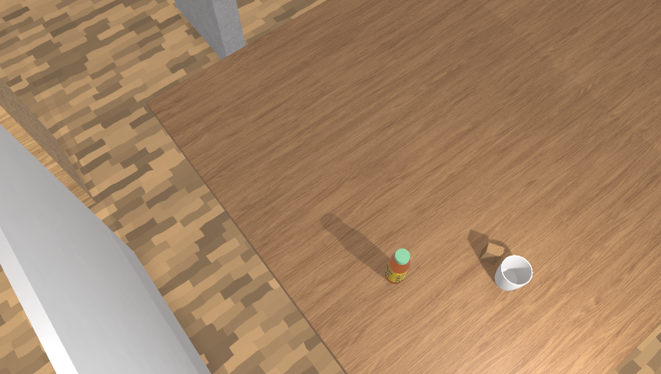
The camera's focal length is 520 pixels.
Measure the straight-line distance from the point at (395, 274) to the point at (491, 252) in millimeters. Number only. 219
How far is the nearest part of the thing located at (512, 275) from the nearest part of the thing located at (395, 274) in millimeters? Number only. 194
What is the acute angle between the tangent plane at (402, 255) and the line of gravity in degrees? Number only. 90
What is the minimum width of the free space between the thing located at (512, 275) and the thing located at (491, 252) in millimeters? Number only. 7
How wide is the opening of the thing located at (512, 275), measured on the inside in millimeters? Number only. 62
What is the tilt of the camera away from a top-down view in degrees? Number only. 26
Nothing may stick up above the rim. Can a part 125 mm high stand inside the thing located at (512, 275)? No
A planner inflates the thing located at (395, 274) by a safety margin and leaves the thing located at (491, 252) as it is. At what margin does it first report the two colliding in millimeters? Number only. 175
